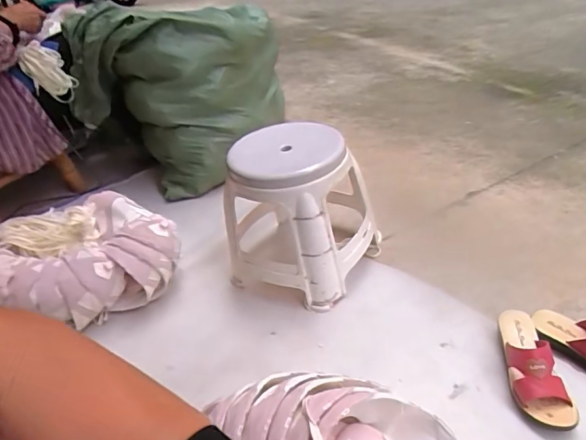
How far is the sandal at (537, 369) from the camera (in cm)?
78.4
